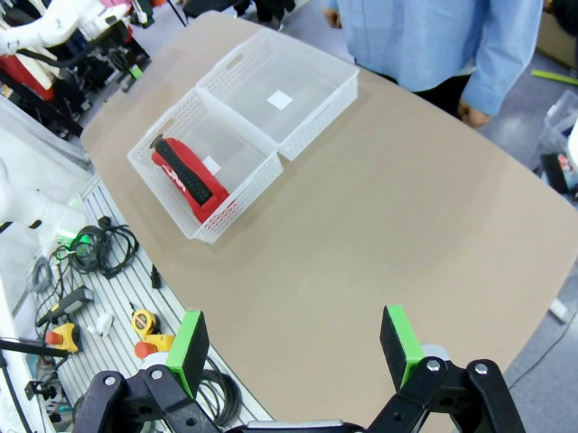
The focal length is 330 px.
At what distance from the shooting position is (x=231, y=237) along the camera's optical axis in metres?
0.589

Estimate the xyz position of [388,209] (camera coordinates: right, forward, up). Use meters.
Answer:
(0.163, 0.521, 0.023)

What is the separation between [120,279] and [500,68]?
101.1cm

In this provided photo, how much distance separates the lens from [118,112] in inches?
33.41

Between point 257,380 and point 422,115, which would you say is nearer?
point 257,380

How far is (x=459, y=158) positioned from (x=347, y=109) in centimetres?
23.4

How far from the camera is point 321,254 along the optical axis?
20.85 inches

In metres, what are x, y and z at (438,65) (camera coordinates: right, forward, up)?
(0.303, 0.566, 0.322)

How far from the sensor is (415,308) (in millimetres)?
457

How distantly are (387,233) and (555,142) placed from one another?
57.87 inches

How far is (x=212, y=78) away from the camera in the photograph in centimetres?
67.1

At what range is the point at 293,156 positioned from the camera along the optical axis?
60.1 centimetres

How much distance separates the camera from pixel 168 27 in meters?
2.463

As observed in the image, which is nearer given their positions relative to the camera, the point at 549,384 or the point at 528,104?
the point at 549,384

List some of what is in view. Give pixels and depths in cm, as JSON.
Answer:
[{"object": "pouch", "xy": [183, 178], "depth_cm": 53.8}]

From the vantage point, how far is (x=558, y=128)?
1229 mm

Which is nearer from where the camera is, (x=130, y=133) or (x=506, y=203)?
(x=506, y=203)

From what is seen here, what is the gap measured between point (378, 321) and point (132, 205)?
0.577m
